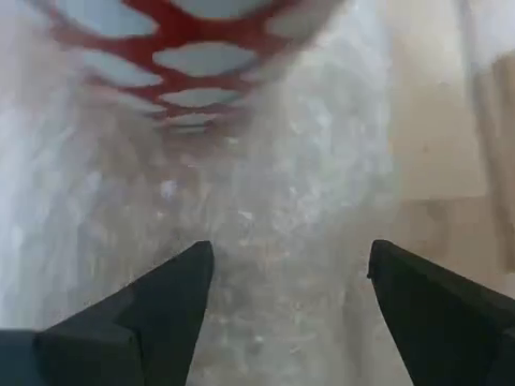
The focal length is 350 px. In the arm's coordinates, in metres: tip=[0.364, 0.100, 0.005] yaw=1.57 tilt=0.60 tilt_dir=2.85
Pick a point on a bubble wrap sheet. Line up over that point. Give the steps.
Bubble wrap sheet: at (65, 196)
Spot straight below the gripper: (280, 254)
Error right in the picture: about -0.069 m
Error up in the picture: about 0.016 m
Picture right, in the arm's axes = (cos(yaw), sin(yaw)) = (cos(1.57), sin(1.57)) = (0.001, 1.000)
Picture up, in the arm's axes = (-sin(yaw), cos(yaw)) = (-1.000, 0.001)
Move = error right * picture right + error up * picture up = -0.069 * (0.001, 1.000) + 0.016 * (-1.000, 0.001) = (-0.016, -0.069) m
Goal = tip + move = (0.364, 0.100) + (-0.016, -0.069) = (0.348, 0.031) m
Distance to move = sqrt((-0.016)^2 + (-0.069)^2) = 0.071 m
Lined up before moving (within 0.02 m)? 0.071 >= 0.02, so no
